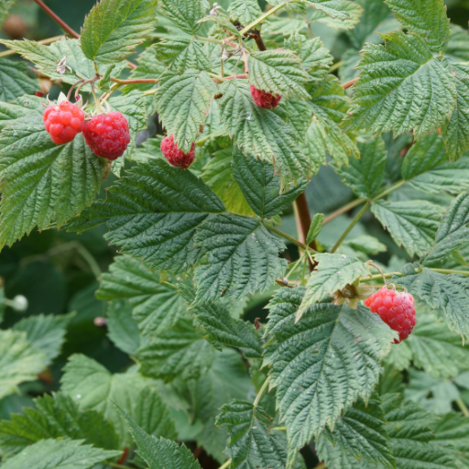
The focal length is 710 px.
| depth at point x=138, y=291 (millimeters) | 387 |
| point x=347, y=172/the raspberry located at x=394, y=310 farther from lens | point x=347, y=172 |
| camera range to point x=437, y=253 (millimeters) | 289 |
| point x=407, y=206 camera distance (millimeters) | 360 |
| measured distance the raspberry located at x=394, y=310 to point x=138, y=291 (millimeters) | 164 |
